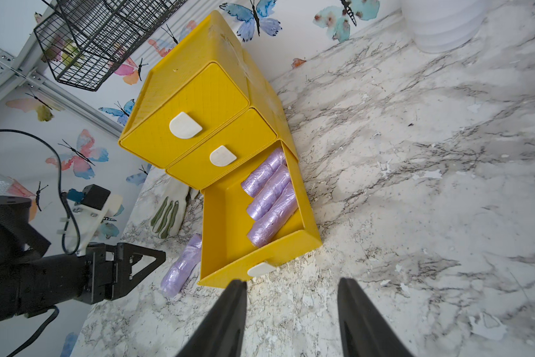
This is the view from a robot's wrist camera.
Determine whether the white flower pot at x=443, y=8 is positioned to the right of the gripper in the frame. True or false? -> true
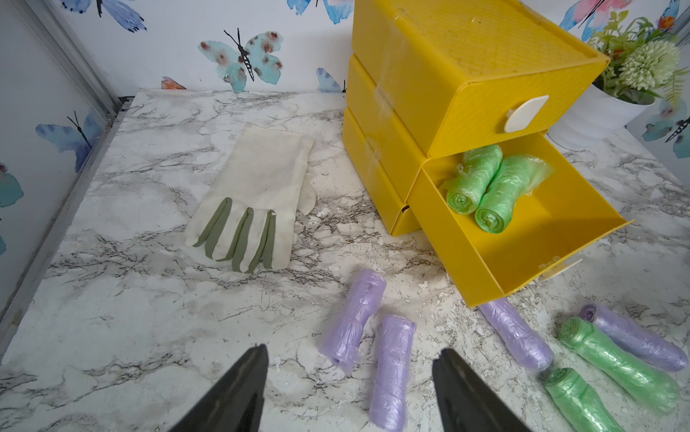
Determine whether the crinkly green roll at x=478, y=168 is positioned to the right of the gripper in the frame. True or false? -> true
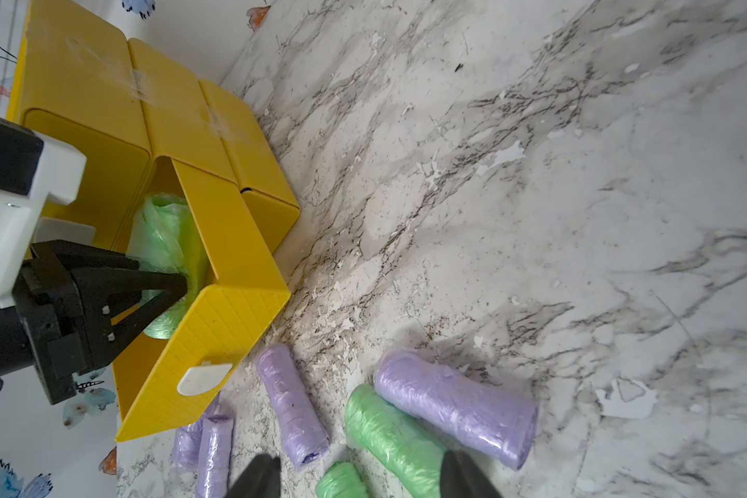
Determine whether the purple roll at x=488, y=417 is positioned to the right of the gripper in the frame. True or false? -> true
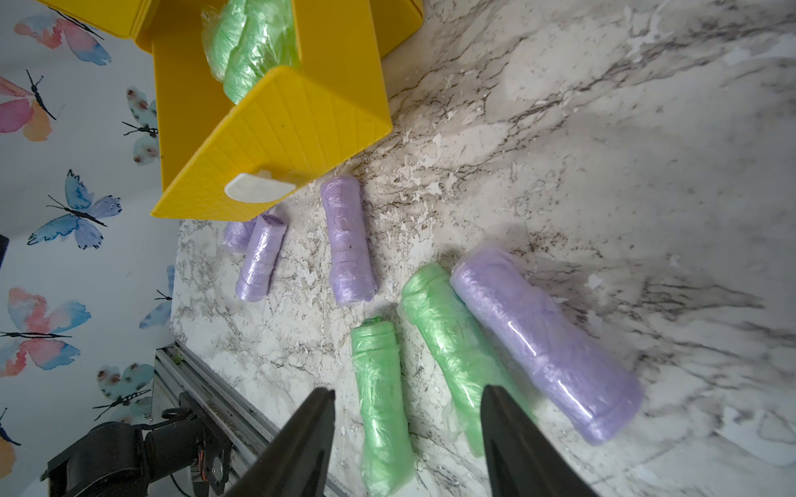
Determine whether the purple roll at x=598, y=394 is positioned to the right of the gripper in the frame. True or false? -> true
